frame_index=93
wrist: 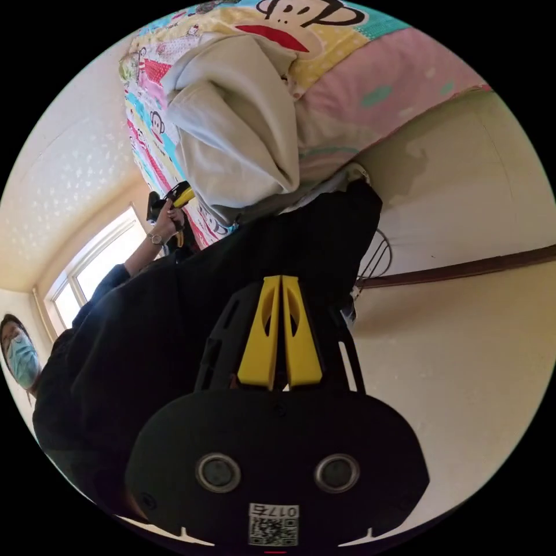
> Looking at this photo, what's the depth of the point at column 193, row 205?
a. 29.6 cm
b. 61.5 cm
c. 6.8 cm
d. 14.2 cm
b
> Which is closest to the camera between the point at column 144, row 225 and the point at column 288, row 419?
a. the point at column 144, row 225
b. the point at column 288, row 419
b
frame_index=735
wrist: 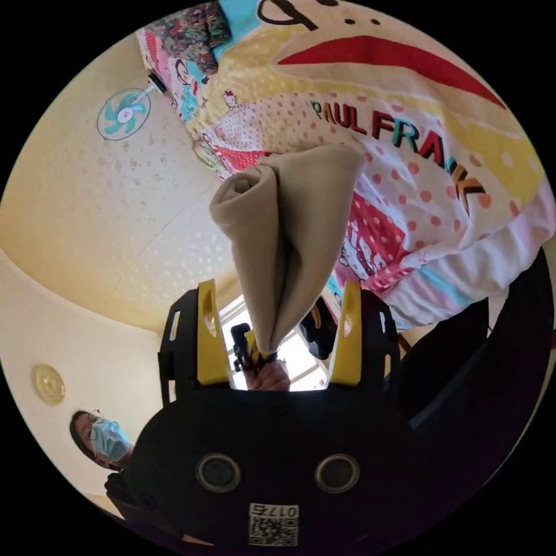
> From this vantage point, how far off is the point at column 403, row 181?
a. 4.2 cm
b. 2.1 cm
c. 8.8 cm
c
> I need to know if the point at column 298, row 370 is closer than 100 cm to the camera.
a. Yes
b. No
b
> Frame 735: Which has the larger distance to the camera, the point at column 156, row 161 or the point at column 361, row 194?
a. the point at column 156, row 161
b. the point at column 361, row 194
a
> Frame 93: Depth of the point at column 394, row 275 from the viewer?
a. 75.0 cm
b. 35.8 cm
a
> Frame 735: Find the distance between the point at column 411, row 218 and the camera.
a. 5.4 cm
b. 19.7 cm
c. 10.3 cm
c
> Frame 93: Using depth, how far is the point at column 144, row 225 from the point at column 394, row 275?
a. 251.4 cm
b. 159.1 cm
a
